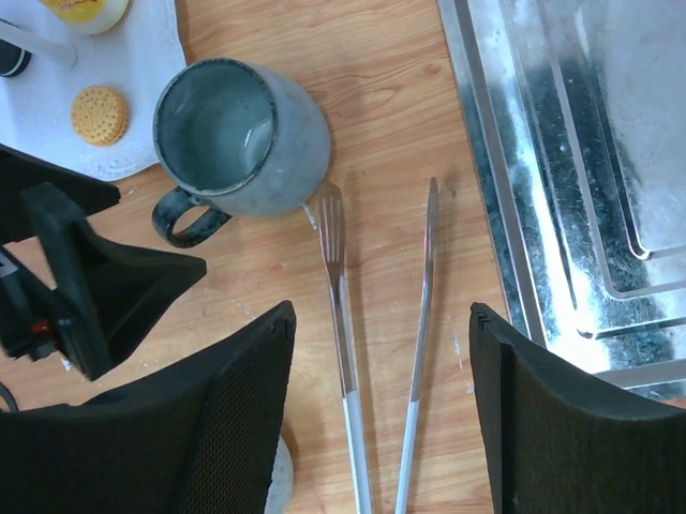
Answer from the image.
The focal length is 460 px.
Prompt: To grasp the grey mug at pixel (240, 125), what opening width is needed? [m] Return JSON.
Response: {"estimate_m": 0.099}

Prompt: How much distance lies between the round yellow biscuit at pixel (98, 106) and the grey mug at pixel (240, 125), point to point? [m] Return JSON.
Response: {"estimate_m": 0.139}

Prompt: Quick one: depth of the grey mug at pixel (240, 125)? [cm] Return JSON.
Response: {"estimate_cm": 32.4}

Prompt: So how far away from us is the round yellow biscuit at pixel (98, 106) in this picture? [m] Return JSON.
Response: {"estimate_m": 0.366}

